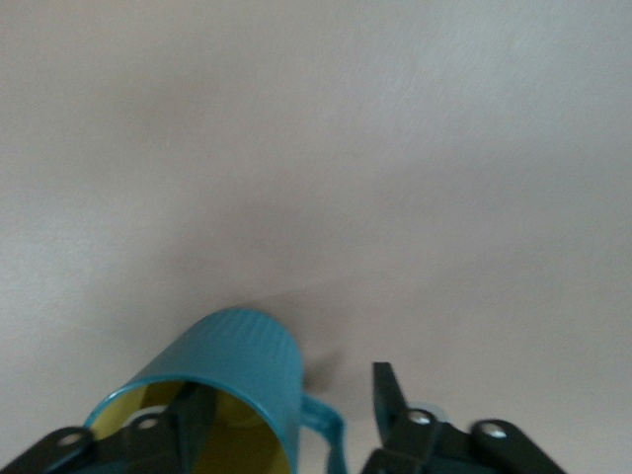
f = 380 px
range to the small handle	8 in
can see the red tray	No
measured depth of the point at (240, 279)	9 in
